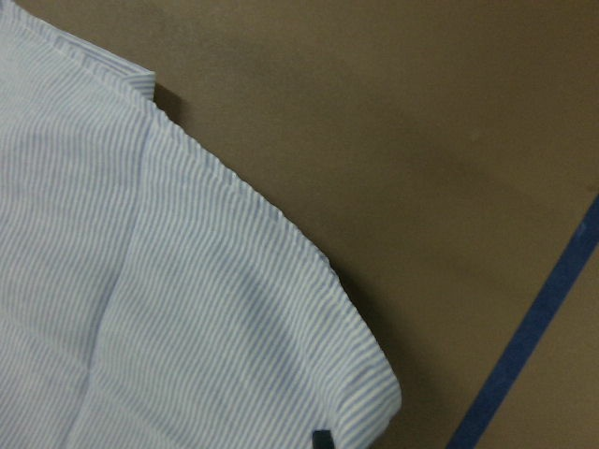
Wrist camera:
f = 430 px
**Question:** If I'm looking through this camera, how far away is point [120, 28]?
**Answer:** 8.3 inches

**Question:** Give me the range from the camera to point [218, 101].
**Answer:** 8.0 inches

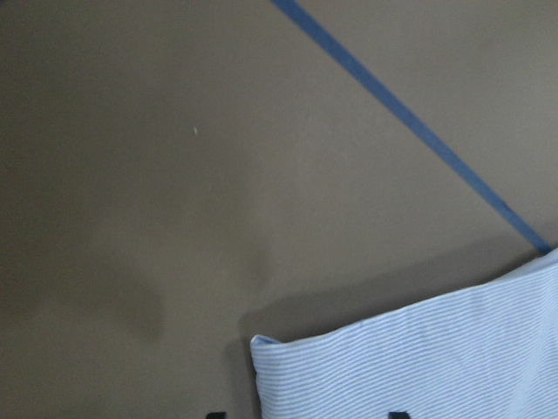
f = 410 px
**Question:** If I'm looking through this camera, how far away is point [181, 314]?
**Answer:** 7.4 inches

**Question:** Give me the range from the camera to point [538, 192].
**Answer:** 11.7 inches

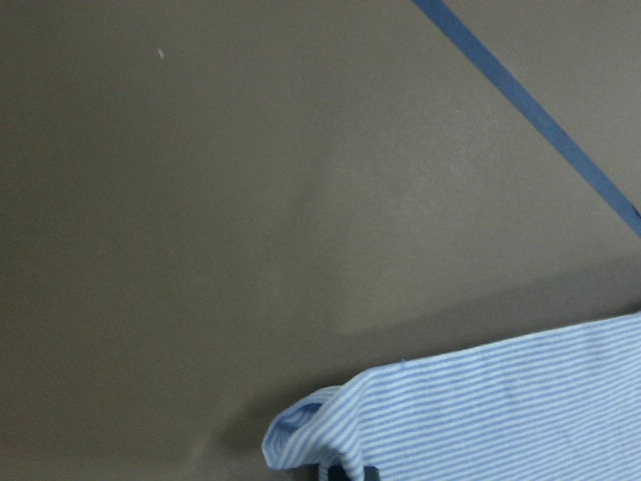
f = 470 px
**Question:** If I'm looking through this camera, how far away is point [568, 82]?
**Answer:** 8.2 inches

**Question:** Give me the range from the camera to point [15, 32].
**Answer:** 5.1 inches

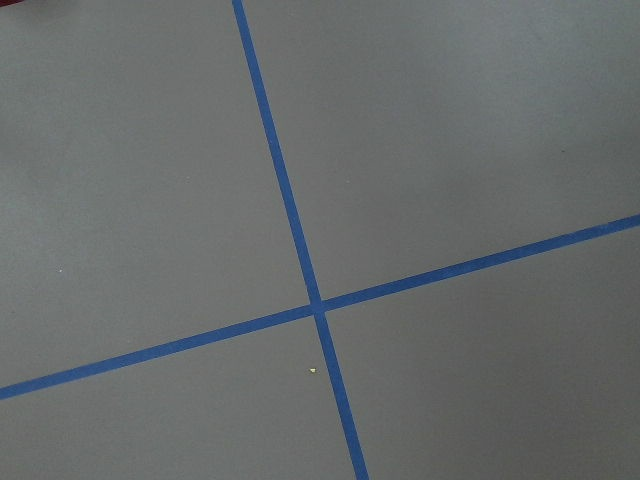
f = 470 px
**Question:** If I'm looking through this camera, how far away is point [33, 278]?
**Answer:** 16.9 inches

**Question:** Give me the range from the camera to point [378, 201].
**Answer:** 16.9 inches

